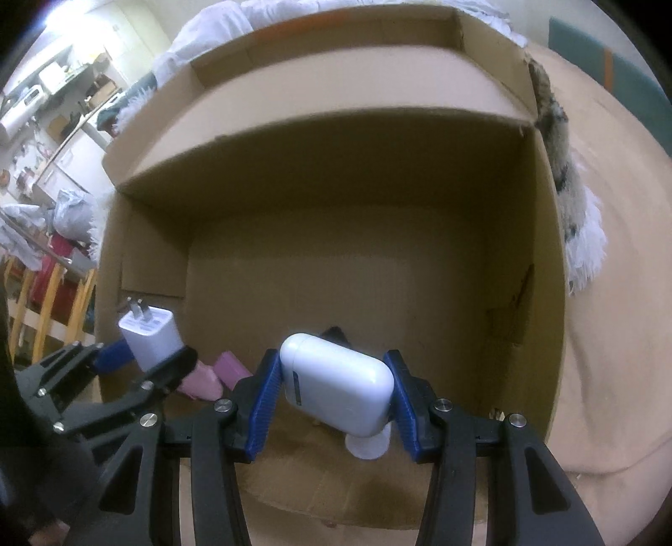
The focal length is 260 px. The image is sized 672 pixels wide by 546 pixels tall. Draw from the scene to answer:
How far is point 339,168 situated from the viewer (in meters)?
0.14

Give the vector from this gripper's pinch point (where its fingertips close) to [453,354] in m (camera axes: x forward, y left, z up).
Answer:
(0.037, -0.084, -0.009)

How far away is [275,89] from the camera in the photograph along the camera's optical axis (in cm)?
12.6

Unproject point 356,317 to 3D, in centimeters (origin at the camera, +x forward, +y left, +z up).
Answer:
(18.8, -1.6, -2.0)

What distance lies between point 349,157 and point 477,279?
122mm

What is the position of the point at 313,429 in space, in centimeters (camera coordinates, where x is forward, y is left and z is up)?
(17.6, 1.6, -10.5)

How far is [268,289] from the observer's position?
0.21 m

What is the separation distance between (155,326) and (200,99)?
218 millimetres

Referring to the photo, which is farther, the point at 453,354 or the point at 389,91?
the point at 453,354

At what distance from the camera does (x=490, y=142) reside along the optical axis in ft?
0.30

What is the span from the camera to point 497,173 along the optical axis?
0.12m

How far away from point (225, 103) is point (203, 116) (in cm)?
1.9

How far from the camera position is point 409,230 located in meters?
0.18

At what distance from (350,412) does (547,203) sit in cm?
12.1

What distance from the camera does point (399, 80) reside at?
0.10 meters

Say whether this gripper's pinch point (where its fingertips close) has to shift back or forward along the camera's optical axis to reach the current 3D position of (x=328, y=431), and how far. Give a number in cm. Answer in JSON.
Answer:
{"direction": "forward", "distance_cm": 4.4}

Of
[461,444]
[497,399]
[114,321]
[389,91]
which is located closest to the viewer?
[461,444]

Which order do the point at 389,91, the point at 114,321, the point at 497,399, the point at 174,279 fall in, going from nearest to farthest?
the point at 389,91
the point at 497,399
the point at 114,321
the point at 174,279

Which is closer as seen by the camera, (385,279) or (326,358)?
(326,358)

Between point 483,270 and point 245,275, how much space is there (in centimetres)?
19.3

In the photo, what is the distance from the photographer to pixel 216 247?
0.747 feet

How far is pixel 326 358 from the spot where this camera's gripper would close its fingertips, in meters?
0.03

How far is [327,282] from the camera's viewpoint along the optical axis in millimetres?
196

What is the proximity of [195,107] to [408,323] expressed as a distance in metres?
0.26

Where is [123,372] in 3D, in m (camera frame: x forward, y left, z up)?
(0.154, 0.176, -0.068)

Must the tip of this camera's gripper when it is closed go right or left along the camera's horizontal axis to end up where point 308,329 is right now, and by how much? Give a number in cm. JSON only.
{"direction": "left", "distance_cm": 2.1}

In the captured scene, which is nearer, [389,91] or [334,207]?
[389,91]
